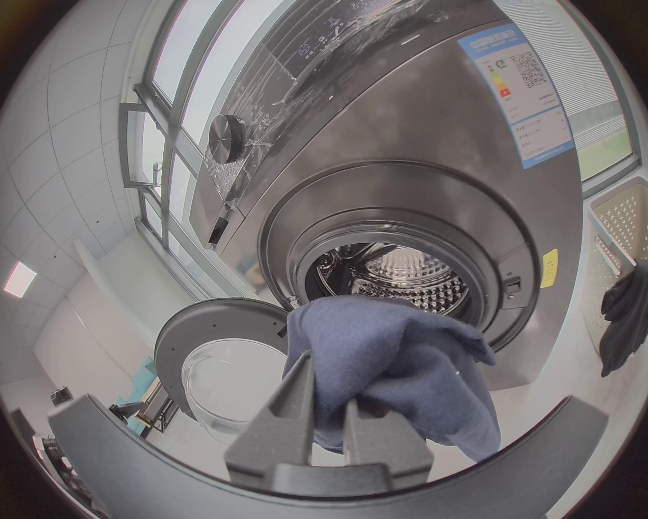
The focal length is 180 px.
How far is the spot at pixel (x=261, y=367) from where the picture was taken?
Roughly 32.3 cm from the viewpoint.
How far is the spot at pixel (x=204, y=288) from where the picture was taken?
Roughly 321.9 cm from the viewpoint.
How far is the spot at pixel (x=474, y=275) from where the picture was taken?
Roughly 16.4 cm from the viewpoint.
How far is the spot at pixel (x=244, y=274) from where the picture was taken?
Roughly 38.6 cm from the viewpoint.
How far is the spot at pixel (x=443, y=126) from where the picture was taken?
Roughly 9.7 cm from the viewpoint.
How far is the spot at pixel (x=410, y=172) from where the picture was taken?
Roughly 13.4 cm from the viewpoint.
